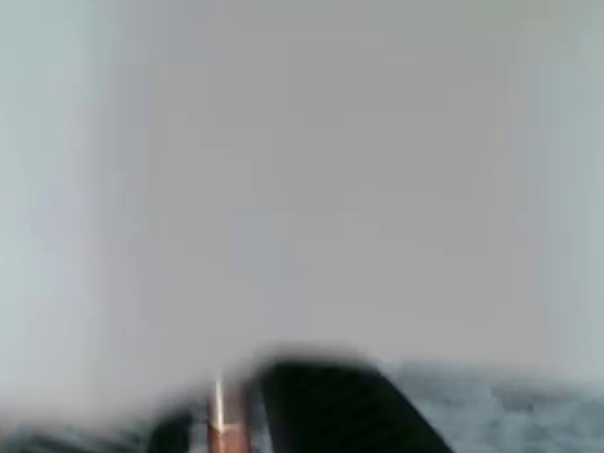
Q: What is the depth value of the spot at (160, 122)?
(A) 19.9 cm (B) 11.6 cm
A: B
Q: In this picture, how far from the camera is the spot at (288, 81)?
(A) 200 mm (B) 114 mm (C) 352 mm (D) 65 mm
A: B
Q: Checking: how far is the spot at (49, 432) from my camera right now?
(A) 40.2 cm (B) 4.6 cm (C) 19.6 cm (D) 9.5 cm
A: D
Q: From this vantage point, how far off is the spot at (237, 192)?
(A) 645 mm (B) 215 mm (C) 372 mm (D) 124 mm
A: D
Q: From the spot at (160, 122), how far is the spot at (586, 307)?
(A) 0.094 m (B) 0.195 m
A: A
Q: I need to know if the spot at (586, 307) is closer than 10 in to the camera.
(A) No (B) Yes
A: B
